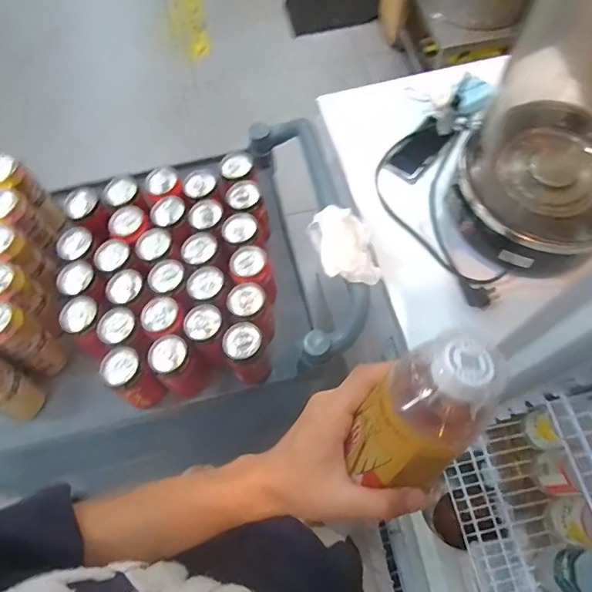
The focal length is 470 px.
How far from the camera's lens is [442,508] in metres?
1.016

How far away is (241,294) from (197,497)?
0.376 meters

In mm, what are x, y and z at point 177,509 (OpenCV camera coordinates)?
(-94, 169, 371)

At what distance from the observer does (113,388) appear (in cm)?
67.0

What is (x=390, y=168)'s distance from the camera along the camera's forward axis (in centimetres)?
94.4

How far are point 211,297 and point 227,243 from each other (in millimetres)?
93

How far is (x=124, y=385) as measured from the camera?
2.180 feet

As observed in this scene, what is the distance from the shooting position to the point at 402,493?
0.318 meters

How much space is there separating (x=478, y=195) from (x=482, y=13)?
135.4cm

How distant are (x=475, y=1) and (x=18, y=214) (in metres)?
1.768

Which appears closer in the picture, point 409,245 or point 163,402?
point 163,402

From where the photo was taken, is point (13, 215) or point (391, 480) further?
point (13, 215)

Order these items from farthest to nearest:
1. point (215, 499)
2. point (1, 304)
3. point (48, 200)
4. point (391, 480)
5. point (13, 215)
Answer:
point (48, 200), point (13, 215), point (1, 304), point (215, 499), point (391, 480)

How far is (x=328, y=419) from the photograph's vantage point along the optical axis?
344 mm

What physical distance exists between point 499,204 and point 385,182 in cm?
23.1

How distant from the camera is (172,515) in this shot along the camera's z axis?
0.373m

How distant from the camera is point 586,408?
56.9 cm

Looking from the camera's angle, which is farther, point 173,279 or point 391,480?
point 173,279

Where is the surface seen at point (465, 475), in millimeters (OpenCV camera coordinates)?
(320, 340, 883)

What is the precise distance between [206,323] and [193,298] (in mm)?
48

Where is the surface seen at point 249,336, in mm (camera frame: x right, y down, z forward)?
(-68, 59, 684)

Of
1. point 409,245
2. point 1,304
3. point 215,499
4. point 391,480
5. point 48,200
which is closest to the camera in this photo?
point 391,480

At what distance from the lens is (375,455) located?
1.011 feet
